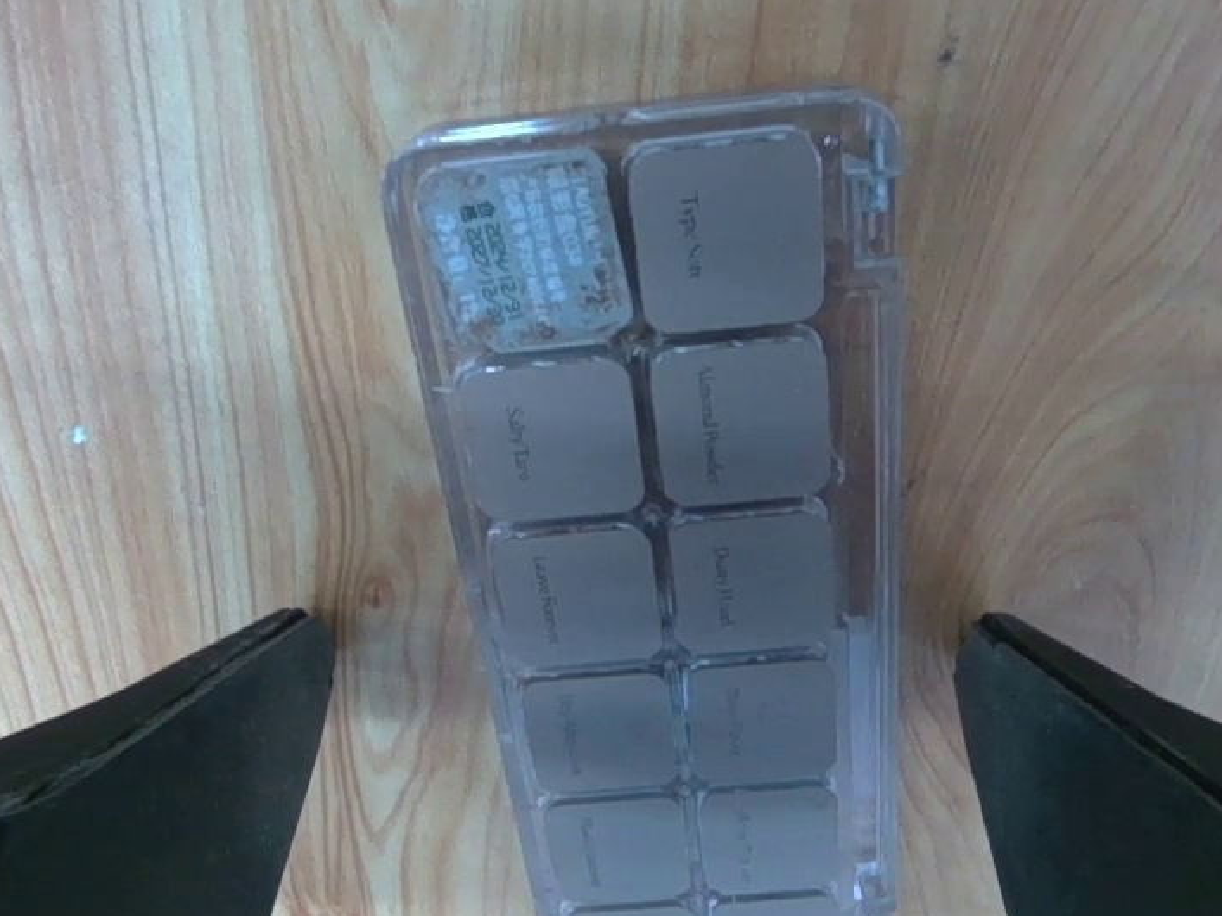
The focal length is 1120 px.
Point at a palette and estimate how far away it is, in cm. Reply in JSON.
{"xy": [642, 246], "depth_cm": 11.3}
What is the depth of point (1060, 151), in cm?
12.0
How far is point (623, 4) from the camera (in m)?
0.114
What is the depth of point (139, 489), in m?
0.141
